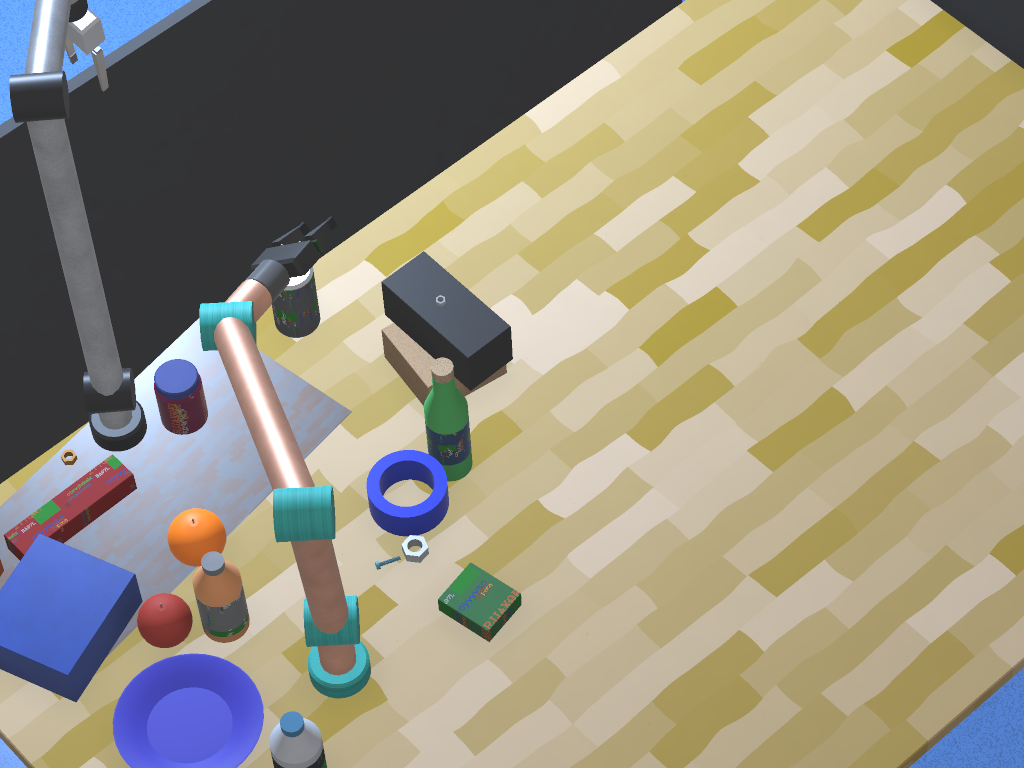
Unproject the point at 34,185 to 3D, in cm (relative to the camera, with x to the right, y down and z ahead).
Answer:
(-69.1, -28.7, 427.0)

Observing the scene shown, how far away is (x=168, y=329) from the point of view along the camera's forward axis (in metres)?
4.739

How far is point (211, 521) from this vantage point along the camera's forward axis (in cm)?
398.8

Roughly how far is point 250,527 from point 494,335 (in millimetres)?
427

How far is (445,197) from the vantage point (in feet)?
14.392

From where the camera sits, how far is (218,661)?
3918mm

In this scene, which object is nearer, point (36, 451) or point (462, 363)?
point (462, 363)

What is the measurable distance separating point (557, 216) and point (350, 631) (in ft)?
2.787

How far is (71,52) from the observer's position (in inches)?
163.67

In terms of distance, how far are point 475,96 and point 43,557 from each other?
4.405 ft

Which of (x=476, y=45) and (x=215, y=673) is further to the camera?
(x=476, y=45)

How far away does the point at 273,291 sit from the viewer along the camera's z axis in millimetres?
3890

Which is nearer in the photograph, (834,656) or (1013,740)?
(834,656)

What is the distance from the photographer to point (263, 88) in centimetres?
451.2

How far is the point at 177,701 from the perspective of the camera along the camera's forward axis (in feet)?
12.802

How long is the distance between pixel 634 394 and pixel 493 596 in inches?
15.73

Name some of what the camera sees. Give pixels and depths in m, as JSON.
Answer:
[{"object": "bottle", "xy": [448, 422], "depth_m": 3.979}, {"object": "box", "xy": [63, 616], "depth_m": 3.904}]

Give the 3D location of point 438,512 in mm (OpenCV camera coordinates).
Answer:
(-100, 175, 4031)
